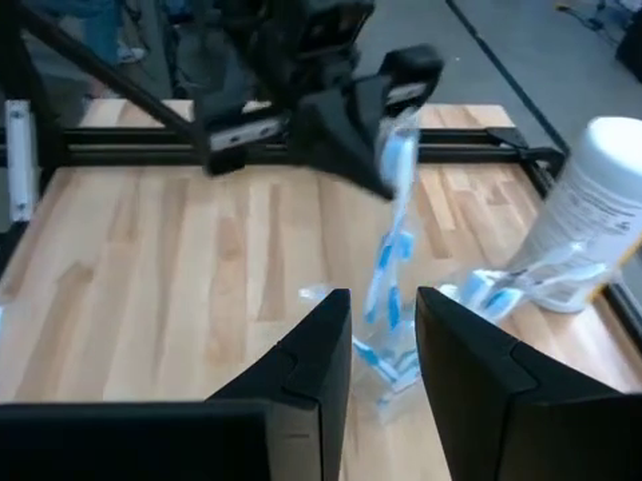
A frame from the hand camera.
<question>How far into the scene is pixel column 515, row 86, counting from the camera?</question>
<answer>272.4 cm</answer>
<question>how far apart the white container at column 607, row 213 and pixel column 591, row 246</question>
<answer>4.2 cm</answer>
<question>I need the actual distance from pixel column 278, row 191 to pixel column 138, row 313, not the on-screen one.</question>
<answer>25.5 cm</answer>
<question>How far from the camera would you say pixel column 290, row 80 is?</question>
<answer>27.7 cm</answer>
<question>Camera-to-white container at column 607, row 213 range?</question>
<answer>40.2 cm</answer>
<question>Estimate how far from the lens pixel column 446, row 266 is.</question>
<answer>56.0 cm</answer>
